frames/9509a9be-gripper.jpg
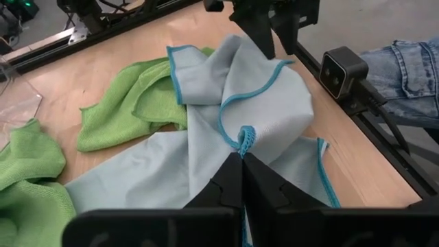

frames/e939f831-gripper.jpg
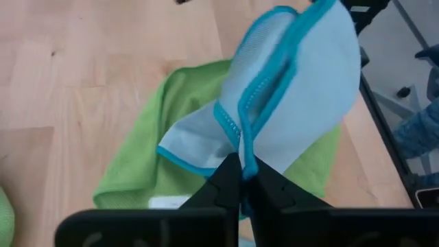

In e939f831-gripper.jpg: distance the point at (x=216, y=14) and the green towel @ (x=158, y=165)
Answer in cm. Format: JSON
{"estimate_cm": 23.8}
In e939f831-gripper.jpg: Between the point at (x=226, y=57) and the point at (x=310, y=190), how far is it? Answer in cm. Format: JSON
{"estimate_cm": 19.0}
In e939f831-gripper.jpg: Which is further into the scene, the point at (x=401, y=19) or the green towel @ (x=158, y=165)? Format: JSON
{"estimate": "point at (x=401, y=19)"}
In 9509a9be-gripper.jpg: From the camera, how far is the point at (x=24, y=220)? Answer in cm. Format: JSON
{"estimate_cm": 27.1}
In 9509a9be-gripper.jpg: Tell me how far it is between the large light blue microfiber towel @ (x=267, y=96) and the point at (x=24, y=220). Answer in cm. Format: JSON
{"estimate_cm": 33.6}
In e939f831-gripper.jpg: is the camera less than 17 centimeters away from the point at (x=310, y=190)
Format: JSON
{"estimate": false}
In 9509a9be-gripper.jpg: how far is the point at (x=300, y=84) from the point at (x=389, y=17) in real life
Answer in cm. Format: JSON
{"estimate_cm": 186.9}
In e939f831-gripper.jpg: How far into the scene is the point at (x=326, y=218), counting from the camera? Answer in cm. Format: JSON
{"estimate_cm": 3.7}
